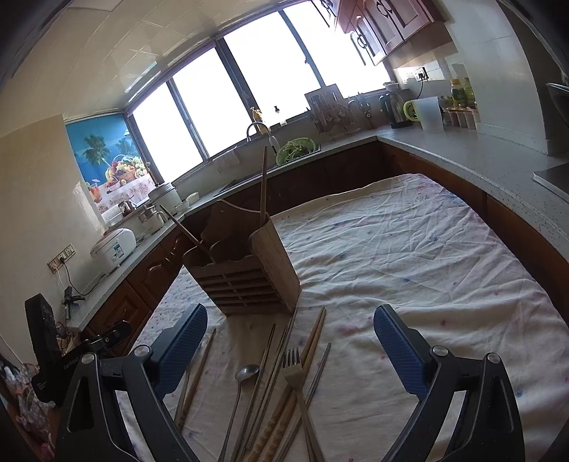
Query: What is the direct line distance between the cloth-covered table at [409, 256] and the wooden utensil holder at [245, 274]?
Result: approx 0.249 m
Query: The metal fork at [293, 366] and the wooden utensil holder at [245, 274]: how much farther off is the second one?
Result: Roughly 0.057 m.
Query: The metal spoon at [247, 371] is how far from the camera?
Result: Somewhere near 0.254 m.
Query: Check the photo: how much farther is the surface at [424, 133] than the cloth-covered table at [409, 256]?
Result: Around 0.421 m, I think.
Query: What distance is the surface at [307, 411] from the camera at?
Result: Somewhere near 0.182 m.
